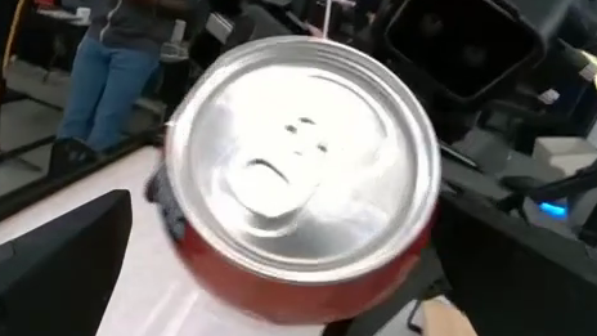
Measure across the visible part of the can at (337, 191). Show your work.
True span ≈ 5.9 cm
Opposite edges: (166, 138), (431, 221)
Span in the image = √((431 − 166)² + (221 − 138)²) = 278 px
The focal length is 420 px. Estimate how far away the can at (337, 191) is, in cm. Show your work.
Depth = focal length × true span / span in the image = 420 × 5.9 / 278 = 8.9 cm
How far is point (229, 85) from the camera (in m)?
0.090
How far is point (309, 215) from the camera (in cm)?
8.6
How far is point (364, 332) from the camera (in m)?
0.143
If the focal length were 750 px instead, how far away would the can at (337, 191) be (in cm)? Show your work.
Depth = focal length × true span / span in the image = 750 × 5.9 / 278 = 15.9 cm
